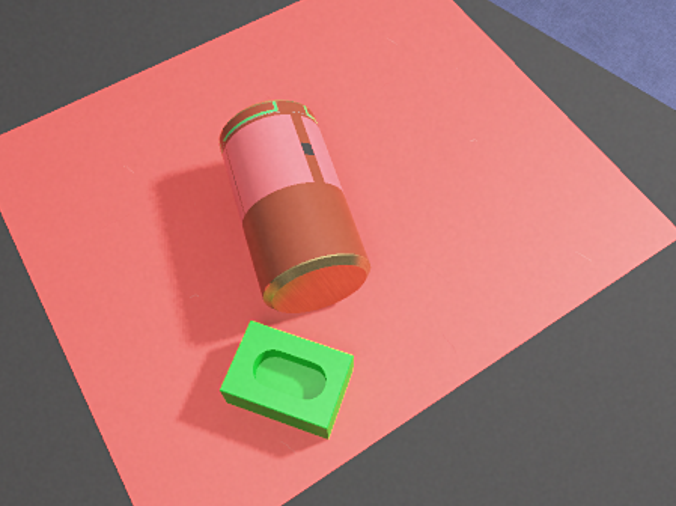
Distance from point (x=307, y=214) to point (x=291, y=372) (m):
0.09 metres
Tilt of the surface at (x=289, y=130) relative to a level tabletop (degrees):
19 deg
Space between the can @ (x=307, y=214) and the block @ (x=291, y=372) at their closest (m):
0.01 metres
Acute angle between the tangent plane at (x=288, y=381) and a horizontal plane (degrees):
0 deg
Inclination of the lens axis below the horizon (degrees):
64 deg
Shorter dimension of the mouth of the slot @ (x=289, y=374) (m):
0.02 metres
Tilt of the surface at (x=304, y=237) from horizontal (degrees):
3 deg
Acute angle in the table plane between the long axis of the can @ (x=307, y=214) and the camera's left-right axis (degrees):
72 deg
